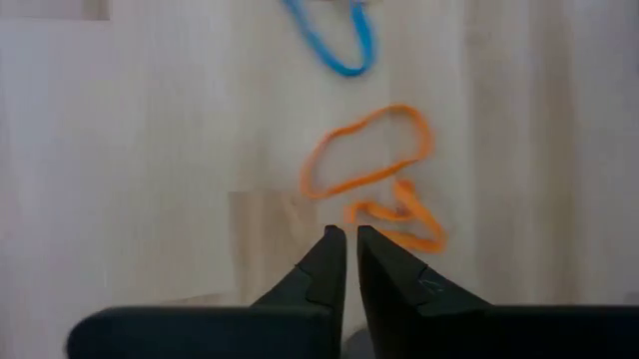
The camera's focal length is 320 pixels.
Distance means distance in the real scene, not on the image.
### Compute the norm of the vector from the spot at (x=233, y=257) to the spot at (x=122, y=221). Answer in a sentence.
That's roughly 5.2 cm.

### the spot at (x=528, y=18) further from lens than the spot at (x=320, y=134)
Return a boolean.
true

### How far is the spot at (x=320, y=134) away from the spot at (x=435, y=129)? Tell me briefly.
6.5 cm

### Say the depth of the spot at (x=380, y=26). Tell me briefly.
Maybe 16.8 cm.

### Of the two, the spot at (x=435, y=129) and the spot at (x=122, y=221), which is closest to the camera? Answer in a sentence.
I'd say the spot at (x=122, y=221).

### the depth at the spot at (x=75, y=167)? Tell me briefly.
Approximately 13.9 cm.

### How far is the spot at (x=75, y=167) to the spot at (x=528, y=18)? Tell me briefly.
Estimated: 25.1 cm.

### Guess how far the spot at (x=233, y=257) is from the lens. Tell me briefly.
Roughly 15.6 cm.

